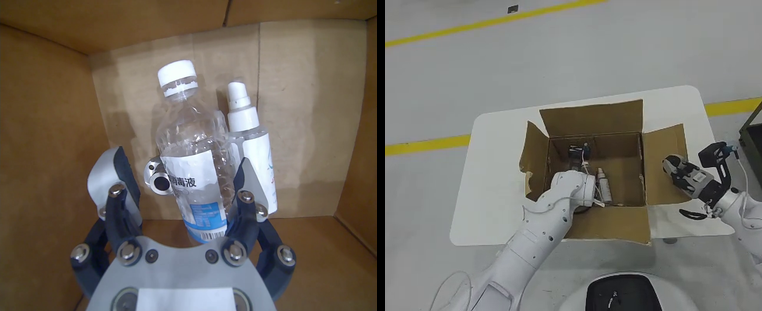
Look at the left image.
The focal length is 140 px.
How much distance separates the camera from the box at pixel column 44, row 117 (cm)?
Roughly 10.6cm
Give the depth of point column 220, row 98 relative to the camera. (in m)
Roughly 0.149m
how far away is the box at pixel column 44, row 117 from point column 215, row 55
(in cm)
Roughly 16.5cm
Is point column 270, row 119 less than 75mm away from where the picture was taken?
No
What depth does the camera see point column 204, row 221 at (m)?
Roughly 0.123m
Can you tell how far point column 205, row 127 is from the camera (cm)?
Roughly 10.7cm
